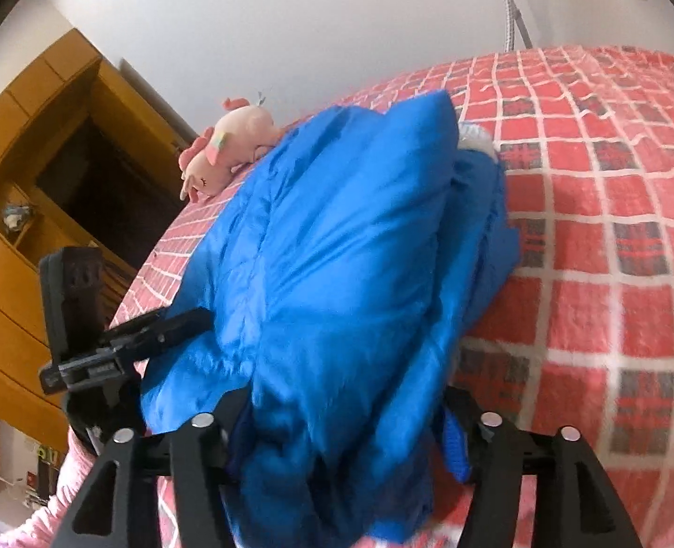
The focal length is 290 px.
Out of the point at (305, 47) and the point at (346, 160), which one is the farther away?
The point at (305, 47).
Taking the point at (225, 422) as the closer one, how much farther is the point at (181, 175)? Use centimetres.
181.9 cm.
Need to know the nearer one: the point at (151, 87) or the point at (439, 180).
The point at (439, 180).
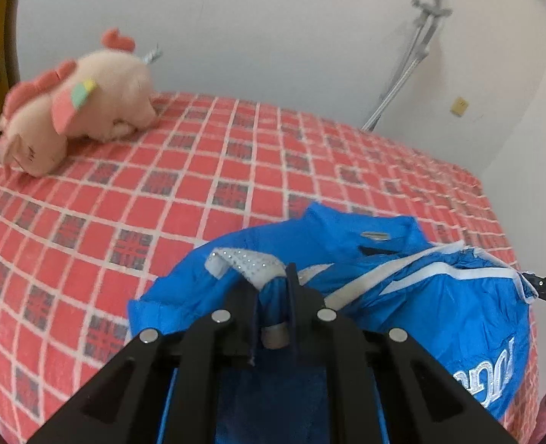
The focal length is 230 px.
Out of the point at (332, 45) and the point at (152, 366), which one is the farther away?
The point at (332, 45).
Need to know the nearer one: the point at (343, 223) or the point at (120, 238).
The point at (120, 238).
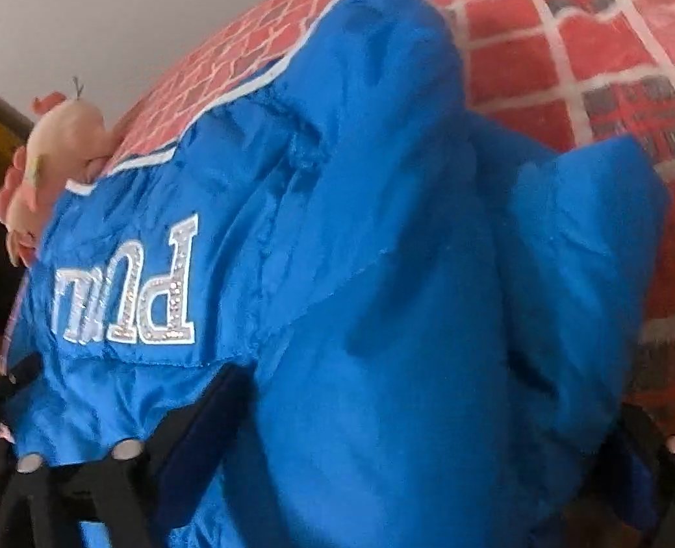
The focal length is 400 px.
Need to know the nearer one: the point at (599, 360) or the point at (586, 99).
The point at (599, 360).
